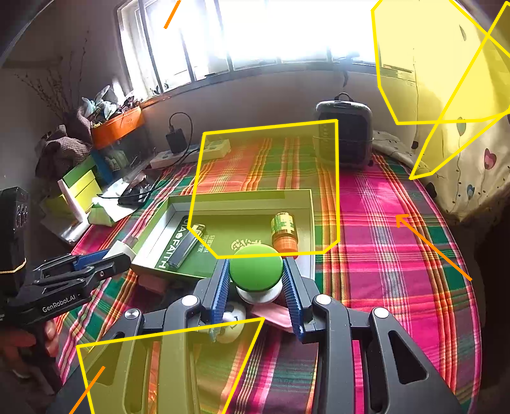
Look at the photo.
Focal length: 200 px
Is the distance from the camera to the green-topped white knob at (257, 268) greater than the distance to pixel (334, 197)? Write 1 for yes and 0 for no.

0

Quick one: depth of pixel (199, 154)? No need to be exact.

20 inches

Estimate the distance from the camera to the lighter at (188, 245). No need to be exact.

10 inches

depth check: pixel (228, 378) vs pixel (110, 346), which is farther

pixel (228, 378)

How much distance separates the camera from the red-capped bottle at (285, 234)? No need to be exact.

9 inches

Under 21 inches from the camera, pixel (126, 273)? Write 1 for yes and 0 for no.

1

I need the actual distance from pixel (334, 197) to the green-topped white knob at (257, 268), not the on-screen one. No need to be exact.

9 inches

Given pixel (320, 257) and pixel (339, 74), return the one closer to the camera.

pixel (320, 257)

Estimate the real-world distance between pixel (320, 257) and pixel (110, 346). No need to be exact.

9 inches

